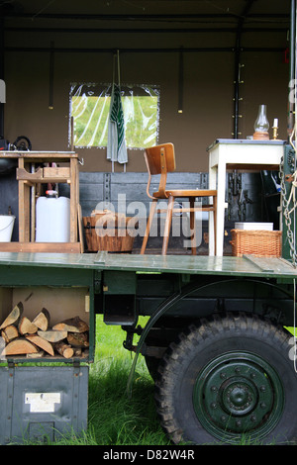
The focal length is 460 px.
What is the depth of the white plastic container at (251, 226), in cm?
380.5
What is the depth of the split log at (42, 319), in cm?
235.2
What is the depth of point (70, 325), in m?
2.416
